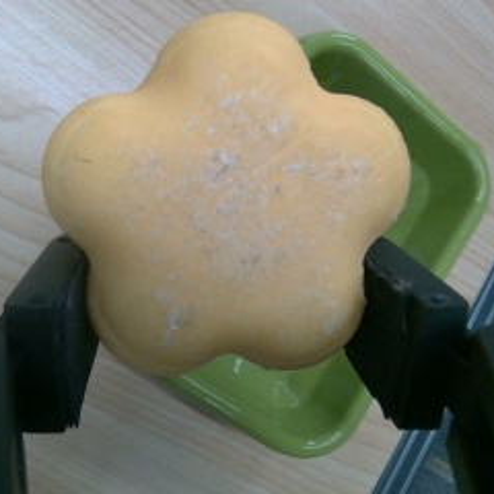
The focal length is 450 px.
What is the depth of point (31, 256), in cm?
16.1
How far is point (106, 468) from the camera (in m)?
0.168
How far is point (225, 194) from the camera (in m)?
0.070
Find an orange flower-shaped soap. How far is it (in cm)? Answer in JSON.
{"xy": [229, 194], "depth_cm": 7.0}
